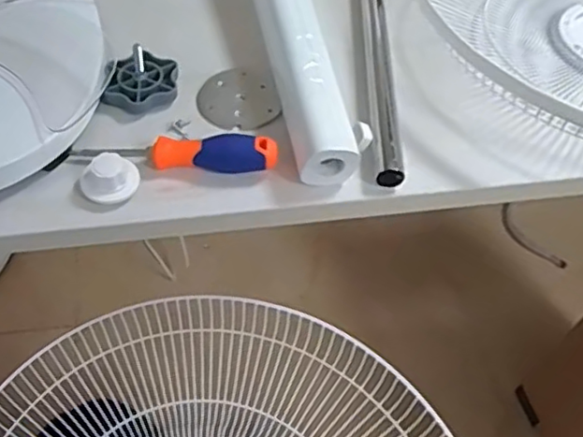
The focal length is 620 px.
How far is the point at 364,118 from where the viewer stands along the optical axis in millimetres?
590

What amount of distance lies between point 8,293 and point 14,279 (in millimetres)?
31

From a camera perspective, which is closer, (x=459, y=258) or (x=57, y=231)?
(x=57, y=231)

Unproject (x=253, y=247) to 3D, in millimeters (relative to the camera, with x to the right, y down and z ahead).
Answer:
(-92, 65, 1397)

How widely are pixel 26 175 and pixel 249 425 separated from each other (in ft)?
0.967

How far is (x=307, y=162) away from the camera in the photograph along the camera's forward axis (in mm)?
521

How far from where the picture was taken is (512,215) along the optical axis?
145.4 centimetres

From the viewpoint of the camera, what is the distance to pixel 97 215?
0.511 meters

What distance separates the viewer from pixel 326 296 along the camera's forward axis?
1.389m

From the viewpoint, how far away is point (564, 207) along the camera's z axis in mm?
1402

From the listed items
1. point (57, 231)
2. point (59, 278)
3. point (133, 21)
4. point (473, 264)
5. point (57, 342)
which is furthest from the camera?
point (473, 264)

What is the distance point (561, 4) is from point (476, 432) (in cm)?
79.1

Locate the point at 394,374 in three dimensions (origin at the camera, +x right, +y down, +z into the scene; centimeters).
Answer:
(8.3, 13.4, 56.1)

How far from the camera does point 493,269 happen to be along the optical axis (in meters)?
1.439

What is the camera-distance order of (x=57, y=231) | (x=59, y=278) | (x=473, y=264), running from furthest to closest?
(x=473, y=264) → (x=59, y=278) → (x=57, y=231)

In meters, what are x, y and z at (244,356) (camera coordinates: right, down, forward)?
(-0.048, 0.133, 0.604)

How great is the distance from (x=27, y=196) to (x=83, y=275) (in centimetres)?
82.0

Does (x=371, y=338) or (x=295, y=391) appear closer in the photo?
(x=295, y=391)

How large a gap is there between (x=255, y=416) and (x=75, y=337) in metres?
0.181

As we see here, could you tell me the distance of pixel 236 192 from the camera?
1.772 feet

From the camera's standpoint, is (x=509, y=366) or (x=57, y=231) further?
(x=509, y=366)

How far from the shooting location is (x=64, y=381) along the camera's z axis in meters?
0.579

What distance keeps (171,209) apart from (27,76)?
0.593 ft
